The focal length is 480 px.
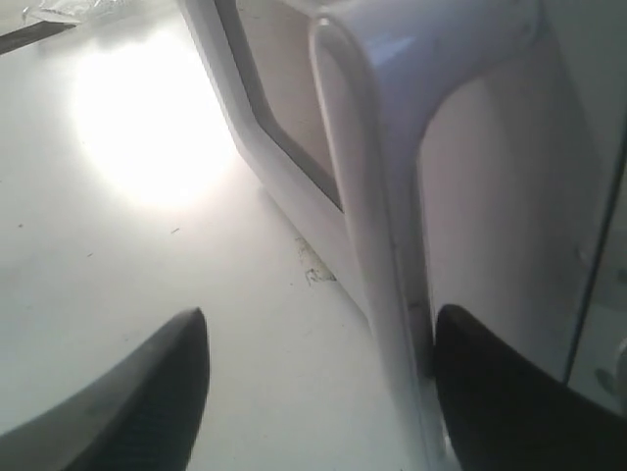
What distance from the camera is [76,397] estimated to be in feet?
0.264

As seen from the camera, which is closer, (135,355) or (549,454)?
(549,454)

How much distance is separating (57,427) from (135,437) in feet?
0.040

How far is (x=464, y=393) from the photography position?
9.7cm

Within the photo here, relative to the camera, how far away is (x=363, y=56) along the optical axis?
0.076 metres

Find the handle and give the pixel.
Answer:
(372,147)

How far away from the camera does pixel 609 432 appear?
6.6cm

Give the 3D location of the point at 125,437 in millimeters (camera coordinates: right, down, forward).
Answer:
(-28, 34, 74)

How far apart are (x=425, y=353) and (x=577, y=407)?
4.9 centimetres

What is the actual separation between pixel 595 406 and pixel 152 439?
2.86 inches

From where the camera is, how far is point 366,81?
7.7cm

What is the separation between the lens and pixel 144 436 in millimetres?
82

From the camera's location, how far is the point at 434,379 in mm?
117

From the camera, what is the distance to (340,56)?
0.078 m

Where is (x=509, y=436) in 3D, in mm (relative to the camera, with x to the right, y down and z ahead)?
(31, 35, 77)

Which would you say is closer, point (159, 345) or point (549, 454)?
point (549, 454)
